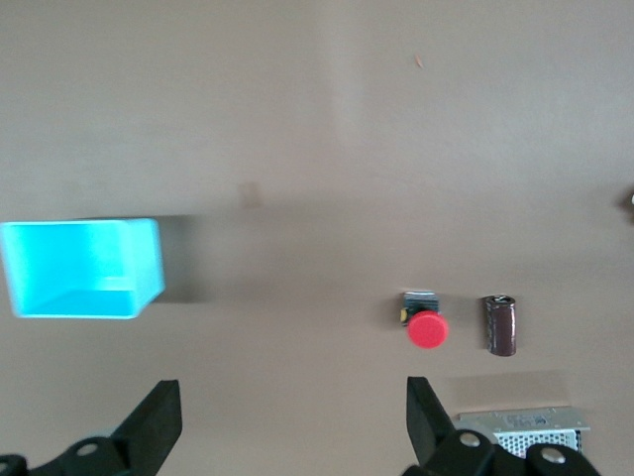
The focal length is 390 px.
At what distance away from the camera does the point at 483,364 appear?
449 mm

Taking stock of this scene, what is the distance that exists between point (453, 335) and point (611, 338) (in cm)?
17.2

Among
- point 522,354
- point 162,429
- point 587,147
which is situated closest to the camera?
point 162,429

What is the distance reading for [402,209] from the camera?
42.7 cm

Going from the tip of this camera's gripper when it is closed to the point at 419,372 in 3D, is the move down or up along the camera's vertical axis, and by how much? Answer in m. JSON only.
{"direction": "down", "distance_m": 0.094}

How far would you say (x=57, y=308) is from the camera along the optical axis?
1.446ft

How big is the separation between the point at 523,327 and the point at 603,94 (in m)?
0.256

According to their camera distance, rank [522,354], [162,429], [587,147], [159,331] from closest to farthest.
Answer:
[162,429], [587,147], [522,354], [159,331]

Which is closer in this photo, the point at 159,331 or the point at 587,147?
the point at 587,147

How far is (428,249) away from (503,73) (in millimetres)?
196

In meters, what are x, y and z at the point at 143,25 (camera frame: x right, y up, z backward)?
(-0.196, 0.241, -0.422)

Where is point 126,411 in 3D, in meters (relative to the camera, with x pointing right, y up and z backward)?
(-0.267, -0.232, -0.525)

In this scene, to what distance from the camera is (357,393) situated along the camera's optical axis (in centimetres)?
47.6

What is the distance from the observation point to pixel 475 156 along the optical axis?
40.6 cm

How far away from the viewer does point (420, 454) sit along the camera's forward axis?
129mm

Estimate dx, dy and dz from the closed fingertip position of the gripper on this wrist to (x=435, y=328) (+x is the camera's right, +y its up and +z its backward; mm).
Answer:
(122, -21, -206)

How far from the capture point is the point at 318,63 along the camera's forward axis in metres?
0.408

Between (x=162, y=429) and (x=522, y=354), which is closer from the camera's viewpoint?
(x=162, y=429)

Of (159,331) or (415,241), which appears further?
(159,331)

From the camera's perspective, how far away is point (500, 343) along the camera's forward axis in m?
0.416

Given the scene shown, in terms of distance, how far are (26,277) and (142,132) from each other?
0.212 metres

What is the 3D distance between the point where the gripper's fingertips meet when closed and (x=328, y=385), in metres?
0.336

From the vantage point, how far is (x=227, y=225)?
0.455 metres

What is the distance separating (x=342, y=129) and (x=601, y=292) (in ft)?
1.101

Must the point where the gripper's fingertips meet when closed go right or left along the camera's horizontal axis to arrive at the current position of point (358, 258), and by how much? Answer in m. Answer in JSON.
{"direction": "right", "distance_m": 0.054}

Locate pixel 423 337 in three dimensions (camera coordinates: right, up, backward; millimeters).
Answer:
(101, -93, -373)

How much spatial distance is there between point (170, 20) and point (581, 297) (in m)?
0.546
